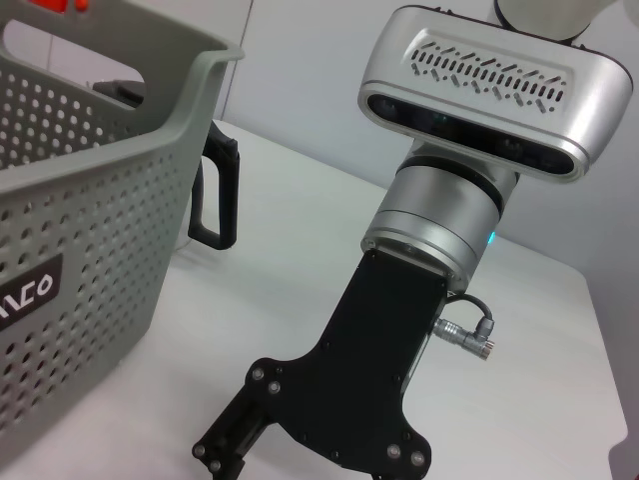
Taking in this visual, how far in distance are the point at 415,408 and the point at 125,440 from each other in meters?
0.207

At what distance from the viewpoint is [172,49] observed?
14.47 inches

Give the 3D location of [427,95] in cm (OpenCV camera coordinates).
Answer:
(4.7, -6.1, 25.2)

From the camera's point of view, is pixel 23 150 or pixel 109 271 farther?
pixel 23 150

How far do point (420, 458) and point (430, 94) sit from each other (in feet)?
0.484

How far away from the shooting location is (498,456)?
42.0 cm

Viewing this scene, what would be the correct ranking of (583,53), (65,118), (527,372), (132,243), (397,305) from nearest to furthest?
(583,53)
(397,305)
(132,243)
(65,118)
(527,372)

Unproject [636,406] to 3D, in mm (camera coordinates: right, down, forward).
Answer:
(465, 233, 882)

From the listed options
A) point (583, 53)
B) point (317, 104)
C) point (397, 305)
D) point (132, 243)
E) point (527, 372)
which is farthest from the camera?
point (317, 104)

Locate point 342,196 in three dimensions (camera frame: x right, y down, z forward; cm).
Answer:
(4.0, -6.3, 79.8)

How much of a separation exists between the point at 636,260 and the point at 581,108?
2.245ft

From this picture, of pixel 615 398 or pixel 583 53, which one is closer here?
pixel 583 53

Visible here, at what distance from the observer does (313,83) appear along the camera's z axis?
898 mm

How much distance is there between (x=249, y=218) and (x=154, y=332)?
245mm

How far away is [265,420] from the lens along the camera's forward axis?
0.270 metres

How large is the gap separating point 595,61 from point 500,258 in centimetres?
57.8

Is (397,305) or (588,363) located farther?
(588,363)

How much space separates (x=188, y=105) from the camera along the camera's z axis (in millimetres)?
294

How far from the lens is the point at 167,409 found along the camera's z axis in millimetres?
352

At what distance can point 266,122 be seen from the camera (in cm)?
94.1

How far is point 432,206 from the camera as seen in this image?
28.0 cm

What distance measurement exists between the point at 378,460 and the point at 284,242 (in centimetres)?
38.1

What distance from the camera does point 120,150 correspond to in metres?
0.247
